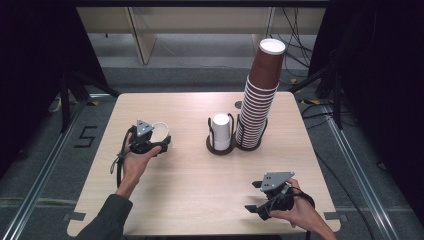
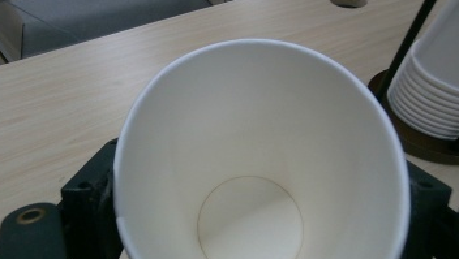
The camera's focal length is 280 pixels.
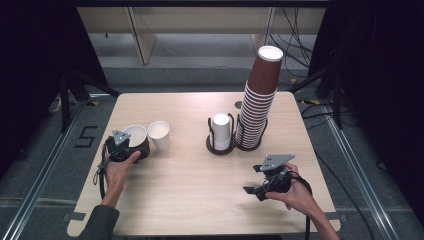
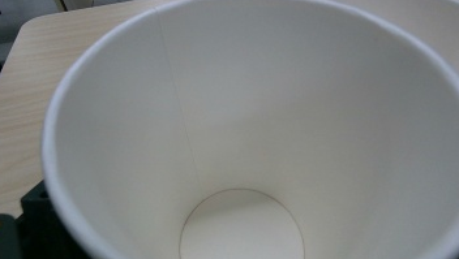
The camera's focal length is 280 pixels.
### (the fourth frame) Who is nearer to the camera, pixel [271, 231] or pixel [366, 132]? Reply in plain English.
The nearer one is pixel [366, 132].

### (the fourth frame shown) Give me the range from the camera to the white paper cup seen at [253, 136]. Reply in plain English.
Looks like 132 millimetres.

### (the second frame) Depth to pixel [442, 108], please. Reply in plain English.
Pixel [442, 108] sits about 203 millimetres away.

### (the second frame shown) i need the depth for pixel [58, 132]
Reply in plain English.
247 millimetres.

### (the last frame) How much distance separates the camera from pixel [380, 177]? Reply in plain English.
It's about 89 millimetres away.

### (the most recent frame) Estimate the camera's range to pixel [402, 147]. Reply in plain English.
About 81 millimetres from the camera.

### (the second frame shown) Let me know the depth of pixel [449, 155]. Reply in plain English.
The depth is 213 millimetres.

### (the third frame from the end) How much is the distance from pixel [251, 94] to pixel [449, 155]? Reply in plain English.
It comes to 194 millimetres.

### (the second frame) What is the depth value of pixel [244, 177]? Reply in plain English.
Pixel [244, 177] sits about 147 millimetres away.

